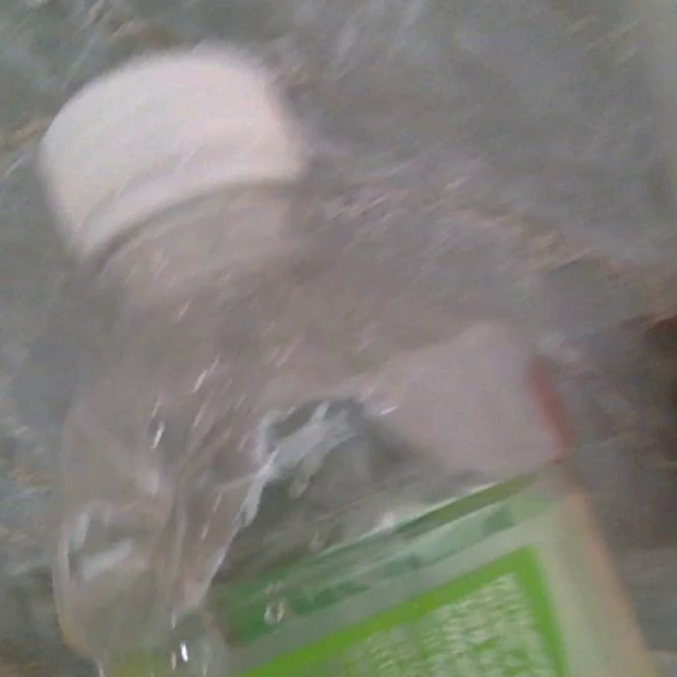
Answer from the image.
> If the gripper drifted off the green-label bottle at (347,657) and ended up over the white cap at (173,137), which way did it drift, right or left? Return JSON.
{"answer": "left"}
> Would shifting the green-label bottle at (347,657) a little to the left in the picture bring it closer to the white cap at (173,137) there? Return JSON.
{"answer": "yes"}
> If you index the photo as a matrix with rows counted from the top, does the white cap at (173,137) sit in a later row than the green-label bottle at (347,657)? Return JSON.
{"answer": "no"}
